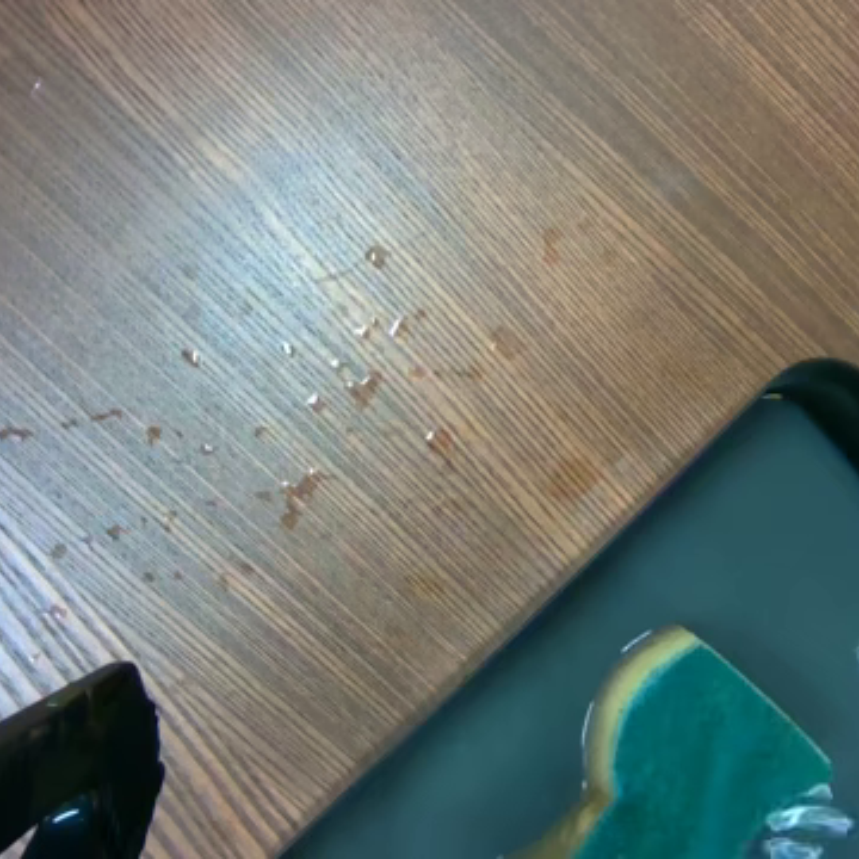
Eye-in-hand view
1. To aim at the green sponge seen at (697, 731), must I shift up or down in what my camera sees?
Down, toward the green sponge seen at (697, 731).
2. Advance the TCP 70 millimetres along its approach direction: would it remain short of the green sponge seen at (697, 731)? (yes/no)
yes
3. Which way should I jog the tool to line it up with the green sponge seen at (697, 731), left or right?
Right, I think.
